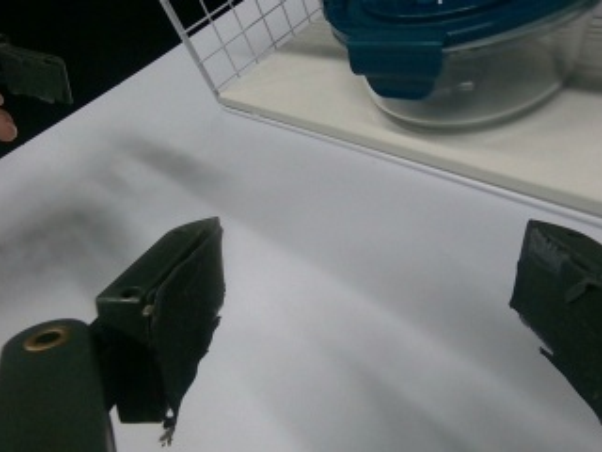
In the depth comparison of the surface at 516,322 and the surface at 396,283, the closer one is the surface at 516,322.
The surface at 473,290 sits 18 centimetres from the camera.
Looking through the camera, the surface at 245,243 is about 25 centimetres away.
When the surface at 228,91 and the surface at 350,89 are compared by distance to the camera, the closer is the surface at 350,89.
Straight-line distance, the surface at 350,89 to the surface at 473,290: 19 centimetres.
